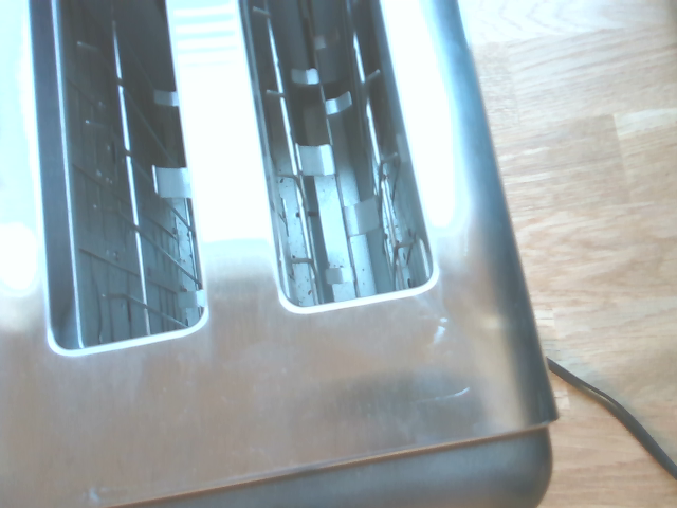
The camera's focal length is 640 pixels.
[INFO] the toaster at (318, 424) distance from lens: 15 cm
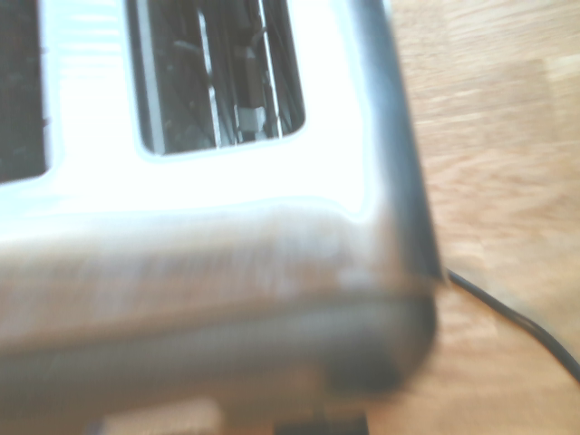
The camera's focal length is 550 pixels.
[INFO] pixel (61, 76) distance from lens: 12 cm
